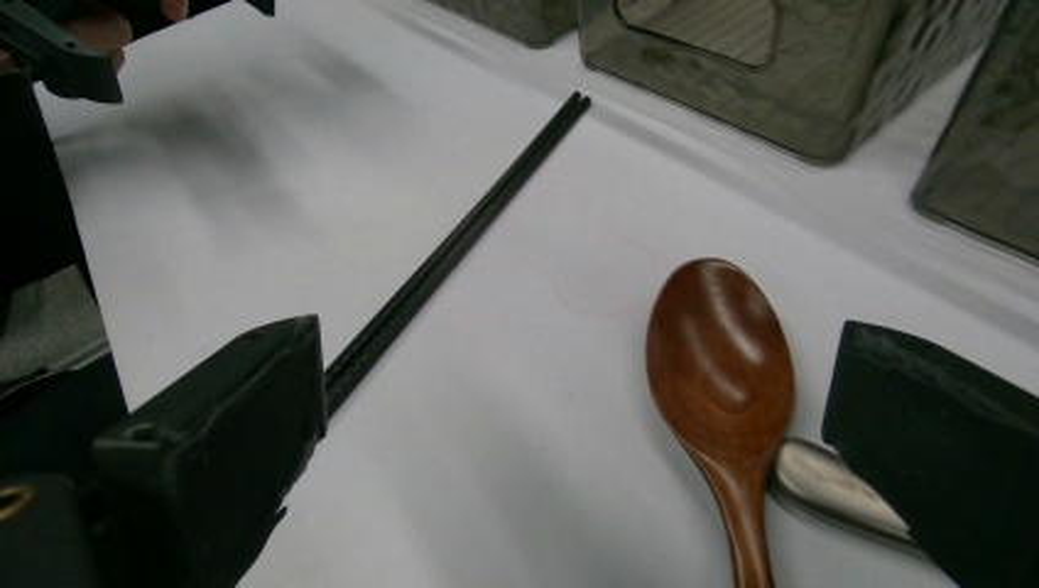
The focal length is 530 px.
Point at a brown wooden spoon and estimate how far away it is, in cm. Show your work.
Position in the image: (719, 368)
Endpoints: (667, 423), (787, 423)
Span in the image = 787 - 667 = 120 px
True span: about 3.2 cm
Depth = focal length * true span / span in the image = 530 * 3.2 / 120 = 14.1 cm
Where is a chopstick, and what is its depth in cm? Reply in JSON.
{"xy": [351, 366], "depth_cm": 19.3}
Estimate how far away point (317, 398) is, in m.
0.084
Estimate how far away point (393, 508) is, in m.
0.159
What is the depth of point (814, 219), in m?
0.199
